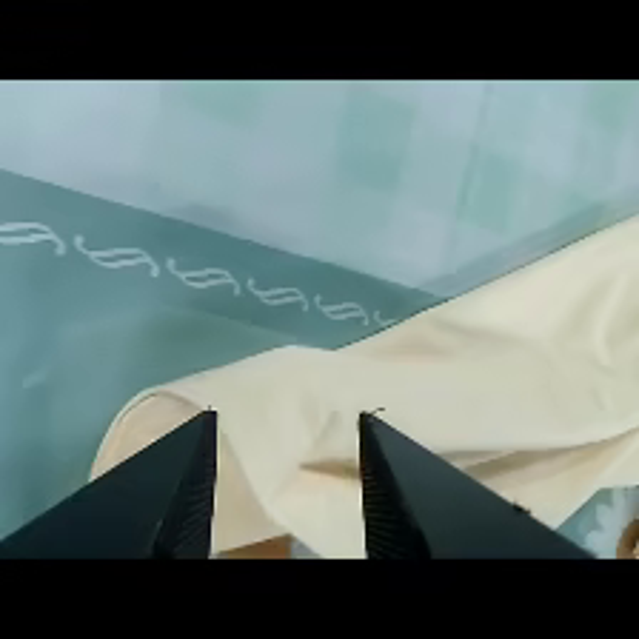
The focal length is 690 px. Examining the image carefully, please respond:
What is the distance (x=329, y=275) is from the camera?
0.291 metres

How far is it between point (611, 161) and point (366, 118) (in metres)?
0.180

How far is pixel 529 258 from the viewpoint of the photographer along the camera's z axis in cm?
36.2

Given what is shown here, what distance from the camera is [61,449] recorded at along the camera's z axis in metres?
0.239

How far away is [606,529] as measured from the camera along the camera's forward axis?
44.5 centimetres

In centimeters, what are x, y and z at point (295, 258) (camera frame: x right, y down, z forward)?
(-0.1, -3.0, 28.0)

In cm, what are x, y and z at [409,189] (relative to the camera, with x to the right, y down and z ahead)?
(5.0, -6.4, 30.9)

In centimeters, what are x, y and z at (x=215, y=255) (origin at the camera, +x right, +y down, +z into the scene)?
(-3.1, -2.9, 26.1)

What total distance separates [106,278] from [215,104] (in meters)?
0.075

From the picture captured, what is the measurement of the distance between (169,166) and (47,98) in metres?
0.046

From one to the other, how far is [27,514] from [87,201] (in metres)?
0.110

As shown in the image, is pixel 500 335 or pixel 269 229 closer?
pixel 269 229

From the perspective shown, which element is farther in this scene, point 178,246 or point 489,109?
point 489,109

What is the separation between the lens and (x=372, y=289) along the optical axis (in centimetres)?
30.6

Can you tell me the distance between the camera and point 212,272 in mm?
261

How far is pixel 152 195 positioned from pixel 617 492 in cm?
36.3

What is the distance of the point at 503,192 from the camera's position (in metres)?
0.344

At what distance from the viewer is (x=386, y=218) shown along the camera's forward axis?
0.998 ft

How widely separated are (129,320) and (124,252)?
0.97 inches

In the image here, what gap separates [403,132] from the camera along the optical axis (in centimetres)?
30.2

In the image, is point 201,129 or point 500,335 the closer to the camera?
point 201,129
